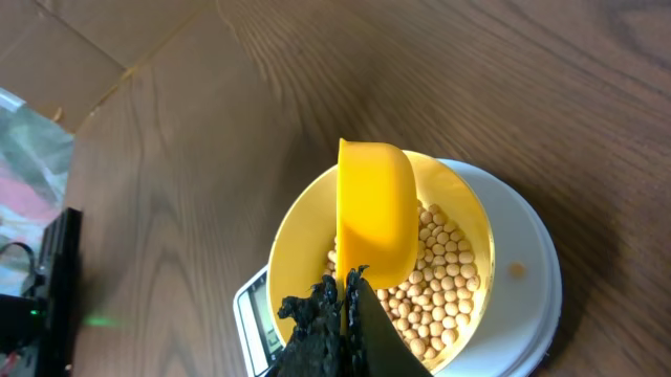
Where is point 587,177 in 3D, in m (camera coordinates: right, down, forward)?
(0.158, -0.006, 0.209)

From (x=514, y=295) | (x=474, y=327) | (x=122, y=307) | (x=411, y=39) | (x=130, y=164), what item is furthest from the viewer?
(x=130, y=164)

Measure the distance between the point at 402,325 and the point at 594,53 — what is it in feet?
0.784

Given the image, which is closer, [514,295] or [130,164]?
[514,295]

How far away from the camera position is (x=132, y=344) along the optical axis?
1.150 feet

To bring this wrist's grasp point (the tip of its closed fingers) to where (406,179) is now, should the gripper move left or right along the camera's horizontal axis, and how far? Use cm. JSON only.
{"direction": "right", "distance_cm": 3.0}

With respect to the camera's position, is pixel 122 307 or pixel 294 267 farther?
pixel 122 307

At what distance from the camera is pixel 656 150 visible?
0.198 m

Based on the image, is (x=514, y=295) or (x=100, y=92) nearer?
(x=514, y=295)

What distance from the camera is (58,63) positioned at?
2.398ft

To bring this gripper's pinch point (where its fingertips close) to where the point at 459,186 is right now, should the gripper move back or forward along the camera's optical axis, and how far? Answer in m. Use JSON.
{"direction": "forward", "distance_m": 0.065}

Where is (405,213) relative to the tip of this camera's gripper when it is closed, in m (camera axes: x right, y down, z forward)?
(0.028, -0.025, 0.035)

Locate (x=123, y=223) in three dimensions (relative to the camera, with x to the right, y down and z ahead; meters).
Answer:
(-0.295, 0.052, 0.478)

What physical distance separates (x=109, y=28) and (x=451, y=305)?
0.871 m

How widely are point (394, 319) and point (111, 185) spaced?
0.551 m

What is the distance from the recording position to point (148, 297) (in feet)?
1.221

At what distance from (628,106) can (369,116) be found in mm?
192

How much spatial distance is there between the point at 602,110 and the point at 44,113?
1.023m

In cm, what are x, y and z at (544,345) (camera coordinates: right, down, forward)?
(10.3, 7.7, 16.4)

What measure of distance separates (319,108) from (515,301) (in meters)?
0.274

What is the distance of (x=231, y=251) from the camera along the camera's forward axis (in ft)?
1.111

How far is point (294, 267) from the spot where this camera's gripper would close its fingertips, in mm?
109

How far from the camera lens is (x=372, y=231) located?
4.95 inches

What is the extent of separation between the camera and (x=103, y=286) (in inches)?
16.90

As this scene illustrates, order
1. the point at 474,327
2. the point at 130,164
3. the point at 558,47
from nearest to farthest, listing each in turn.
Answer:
the point at 474,327
the point at 558,47
the point at 130,164

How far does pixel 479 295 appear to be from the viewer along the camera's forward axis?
0.167 metres

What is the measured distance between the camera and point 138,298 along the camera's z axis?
37.9 centimetres
